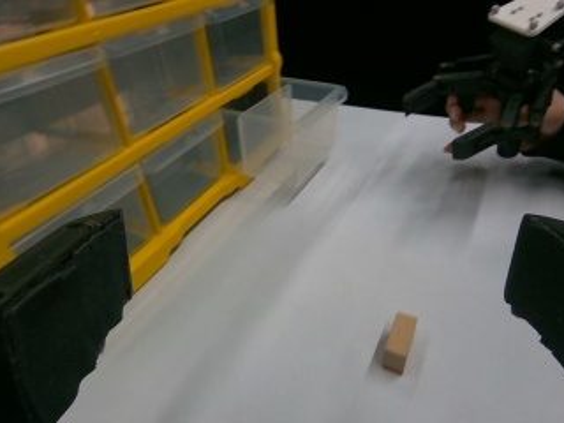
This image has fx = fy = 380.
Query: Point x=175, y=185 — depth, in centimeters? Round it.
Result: From where the picture was taken, point x=175, y=185 is about 39 centimeters away.
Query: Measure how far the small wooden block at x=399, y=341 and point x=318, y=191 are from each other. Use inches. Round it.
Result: From the small wooden block at x=399, y=341 to point x=318, y=191 it is 9 inches.
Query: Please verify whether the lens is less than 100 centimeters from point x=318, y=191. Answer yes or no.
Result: yes
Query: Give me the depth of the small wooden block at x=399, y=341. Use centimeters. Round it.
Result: The distance from the camera to the small wooden block at x=399, y=341 is 26 centimeters.
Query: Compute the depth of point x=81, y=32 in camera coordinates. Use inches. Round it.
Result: Point x=81, y=32 is at a depth of 10 inches.
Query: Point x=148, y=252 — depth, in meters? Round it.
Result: Measured from the camera, point x=148, y=252 is 0.36 meters away.
